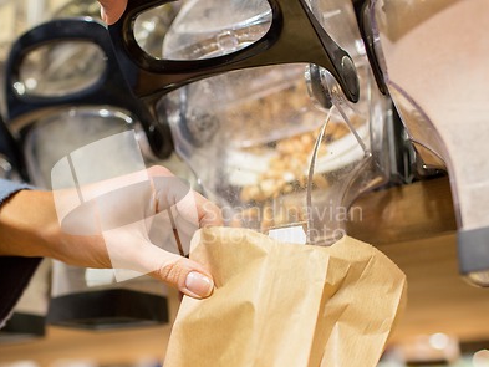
Quick one: depth of the bulk food dispenser located at column 74, row 122?
[1] 71.7 centimetres
[2] 47.6 centimetres
[3] 31.7 centimetres
[4] 107.8 centimetres
4
distance camera the spot at column 329, row 254
[1] 118.3 centimetres
[2] 52.5 centimetres
[3] 35.0 centimetres
[4] 78.8 centimetres
4
what is distance of the spot at column 248, row 182 to the camera
[1] 172.6 centimetres
[2] 45.8 centimetres
[3] 88.9 centimetres
3
Estimate the distance between the camera and the spot at column 18, row 232.
[1] 353.2 centimetres
[2] 97.1 centimetres
[3] 149.3 centimetres
[4] 229.7 centimetres
2
Depth to the spot at column 225, row 92, please.
[1] 201.5 centimetres
[2] 135.9 centimetres
[3] 298.9 centimetres
[4] 91.6 centimetres
4
